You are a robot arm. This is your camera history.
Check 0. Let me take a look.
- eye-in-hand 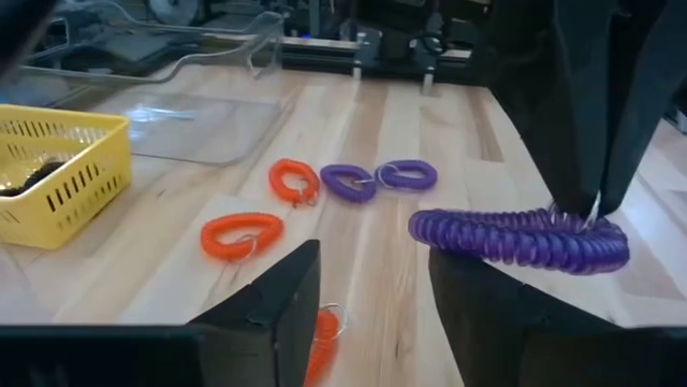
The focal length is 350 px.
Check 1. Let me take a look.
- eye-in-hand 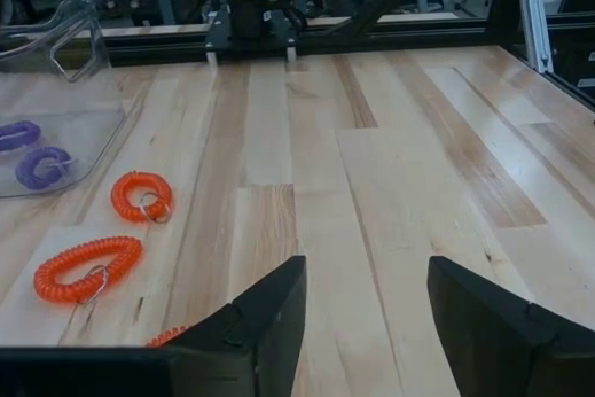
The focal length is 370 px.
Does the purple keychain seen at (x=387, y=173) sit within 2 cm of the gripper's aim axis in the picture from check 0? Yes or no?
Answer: no
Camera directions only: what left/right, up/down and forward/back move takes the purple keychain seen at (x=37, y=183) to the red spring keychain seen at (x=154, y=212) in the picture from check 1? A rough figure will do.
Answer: 11 cm right, 2 cm down and 3 cm back
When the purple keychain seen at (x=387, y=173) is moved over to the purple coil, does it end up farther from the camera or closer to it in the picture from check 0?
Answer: closer
